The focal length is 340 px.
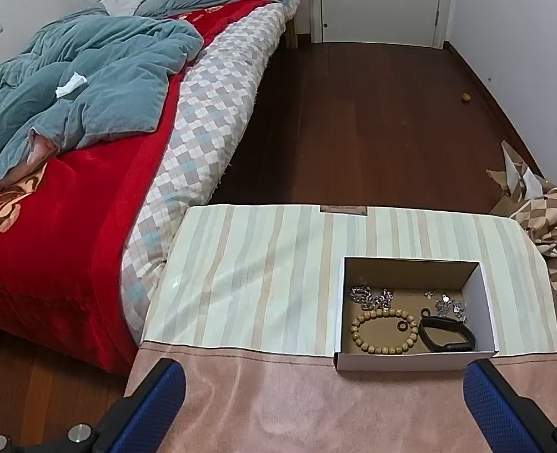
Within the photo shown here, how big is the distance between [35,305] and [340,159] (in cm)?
109.6

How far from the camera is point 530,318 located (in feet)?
1.17

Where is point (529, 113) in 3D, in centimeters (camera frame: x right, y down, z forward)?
(99.9, -50.2, 106.4)

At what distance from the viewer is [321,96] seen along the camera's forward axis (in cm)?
158.4

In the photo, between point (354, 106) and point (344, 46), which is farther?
point (344, 46)

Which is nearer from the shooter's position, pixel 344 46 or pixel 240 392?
pixel 240 392

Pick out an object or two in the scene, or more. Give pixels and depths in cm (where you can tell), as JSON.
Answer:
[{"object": "cloth-covered table", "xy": [298, 451], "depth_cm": 30.9}, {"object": "wooden bead bracelet", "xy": [384, 332]}, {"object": "bed", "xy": [43, 195], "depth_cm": 57.8}, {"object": "open white cardboard box", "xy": [487, 298], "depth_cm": 32.3}, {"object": "black band", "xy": [448, 334]}]

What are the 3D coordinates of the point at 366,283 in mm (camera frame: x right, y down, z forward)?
(112, 72, 418)

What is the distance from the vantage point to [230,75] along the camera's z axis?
0.85 meters

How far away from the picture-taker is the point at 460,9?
1.57m

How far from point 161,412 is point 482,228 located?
0.52 meters

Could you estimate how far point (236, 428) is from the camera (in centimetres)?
33.3

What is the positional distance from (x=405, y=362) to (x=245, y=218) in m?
0.32

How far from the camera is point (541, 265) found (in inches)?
15.91

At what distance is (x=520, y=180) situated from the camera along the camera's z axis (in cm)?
79.9

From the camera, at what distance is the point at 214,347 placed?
400 mm

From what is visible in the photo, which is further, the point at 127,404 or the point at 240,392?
the point at 240,392

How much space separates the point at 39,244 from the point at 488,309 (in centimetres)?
67.5
